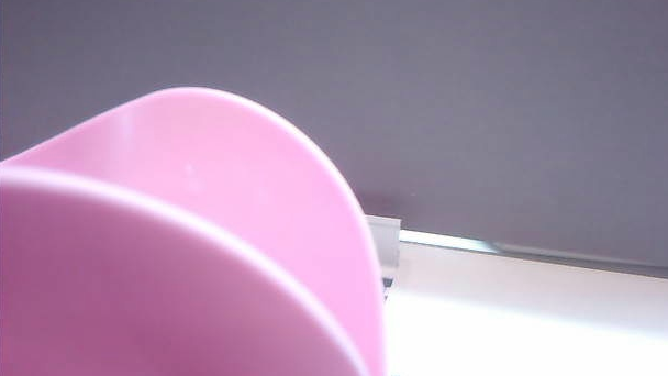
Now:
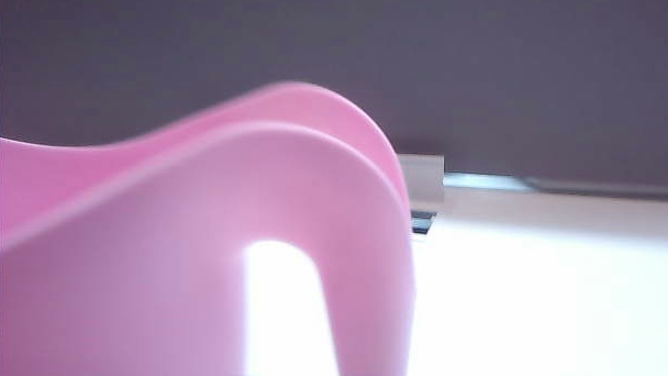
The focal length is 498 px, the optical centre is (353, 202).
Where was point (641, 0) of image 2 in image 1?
[621, 73]
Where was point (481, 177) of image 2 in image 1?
[440, 235]
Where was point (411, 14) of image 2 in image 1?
[369, 66]
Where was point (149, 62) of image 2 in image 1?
[64, 90]
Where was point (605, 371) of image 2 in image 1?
out of view
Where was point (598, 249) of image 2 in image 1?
[563, 343]
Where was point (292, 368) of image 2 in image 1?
out of view
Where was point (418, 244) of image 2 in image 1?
hidden
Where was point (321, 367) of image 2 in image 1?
out of view
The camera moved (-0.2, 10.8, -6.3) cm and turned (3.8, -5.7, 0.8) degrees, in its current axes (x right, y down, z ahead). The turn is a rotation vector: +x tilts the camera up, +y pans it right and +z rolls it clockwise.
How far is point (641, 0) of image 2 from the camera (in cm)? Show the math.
Same point in image 1: (621, 73)
Lens distortion: small
Corrected for the turn = (621, 73) rotated by (-3.8, 5.7, -0.8) degrees = (682, 97)
Disparity in y = 97 − 0 = 97 px
Pixels from centre = 97 − 202 = -105 px
Depth = (focal length × move down − pixels from centre × move ahead) ÷ disparity = (498 × 10.8 − (-105) × (-6.3)) ÷ 97 = (5378.4 − 661.5) ÷ 97 = 4716.9 ÷ 97 = 48.6 cm
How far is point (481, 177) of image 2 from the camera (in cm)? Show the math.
Same point in image 1: (440, 235)
Lens distortion: small
Corrected for the turn = (440, 235) rotated by (-3.8, 5.7, -0.8) degrees = (494, 268)
Disparity in y = 268 − 177 = 91 px
Pixels from centre = 268 − 202 = 66 px
Depth = (focal length × move down − pixels from centre × move ahead) ÷ disparity = (498 × 10.8 − 66 × (-6.3)) ÷ 91 = (5378.4 − (-415.8)) ÷ 91 = 5794.2 ÷ 91 = 63.7 cm
